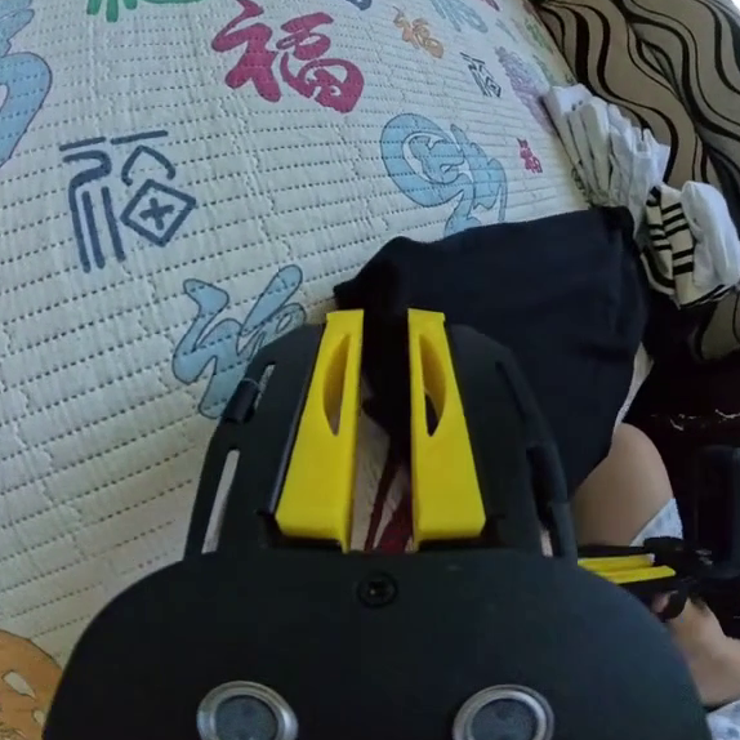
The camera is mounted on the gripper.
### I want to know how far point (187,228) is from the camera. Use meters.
About 0.145 meters.

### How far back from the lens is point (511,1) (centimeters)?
Roughly 44.9 centimeters from the viewpoint.

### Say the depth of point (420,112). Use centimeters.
That's 23.2 centimeters.

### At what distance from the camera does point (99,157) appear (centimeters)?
Point (99,157) sits about 12.0 centimeters away.

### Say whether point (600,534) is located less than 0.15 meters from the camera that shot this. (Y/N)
N.

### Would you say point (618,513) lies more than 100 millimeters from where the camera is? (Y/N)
Y.

